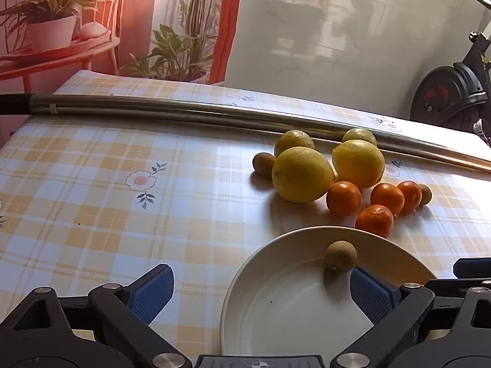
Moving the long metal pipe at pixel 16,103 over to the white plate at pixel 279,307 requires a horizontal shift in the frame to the right.
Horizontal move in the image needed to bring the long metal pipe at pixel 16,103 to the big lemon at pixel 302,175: right.
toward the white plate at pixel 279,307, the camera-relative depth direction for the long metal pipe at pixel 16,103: closer
